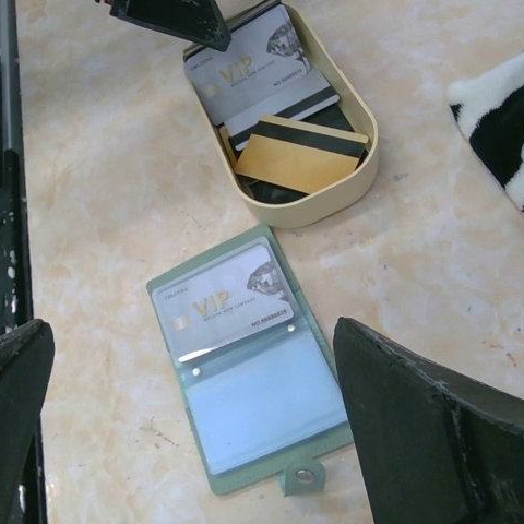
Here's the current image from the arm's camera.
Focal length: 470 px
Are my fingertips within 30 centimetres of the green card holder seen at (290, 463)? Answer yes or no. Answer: yes
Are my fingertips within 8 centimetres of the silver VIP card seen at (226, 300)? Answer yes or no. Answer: no
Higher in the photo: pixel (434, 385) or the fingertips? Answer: the fingertips
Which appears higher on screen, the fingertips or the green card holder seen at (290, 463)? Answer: the fingertips
